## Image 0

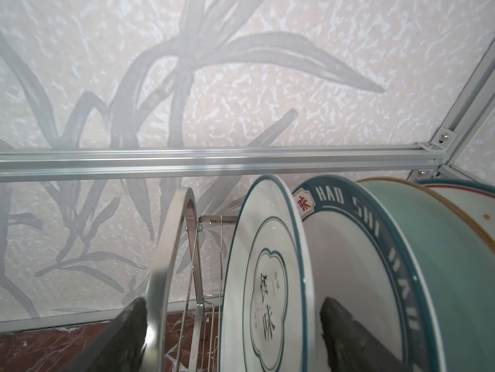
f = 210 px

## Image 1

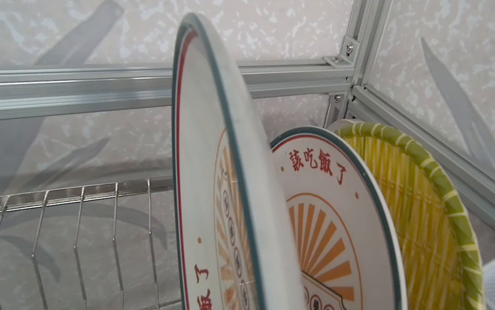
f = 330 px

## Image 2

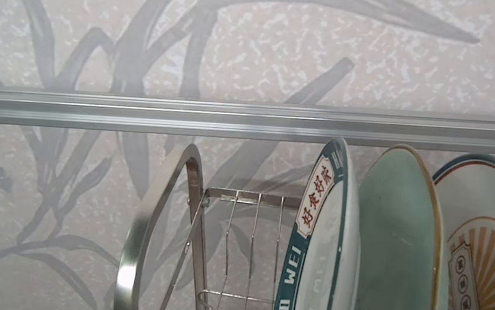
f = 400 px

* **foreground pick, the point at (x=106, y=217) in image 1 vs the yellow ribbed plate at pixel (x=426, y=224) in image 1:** the yellow ribbed plate at pixel (x=426, y=224) in image 1
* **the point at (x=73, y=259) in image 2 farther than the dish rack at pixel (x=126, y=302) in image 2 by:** 35.2 centimetres
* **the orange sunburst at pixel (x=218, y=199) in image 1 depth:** 18.9 centimetres
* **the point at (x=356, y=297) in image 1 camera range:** 16.3 centimetres
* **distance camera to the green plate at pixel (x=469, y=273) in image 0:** 11.5 centimetres
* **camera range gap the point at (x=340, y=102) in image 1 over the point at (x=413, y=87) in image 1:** 7.4 centimetres
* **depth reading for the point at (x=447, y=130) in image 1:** 32.1 centimetres
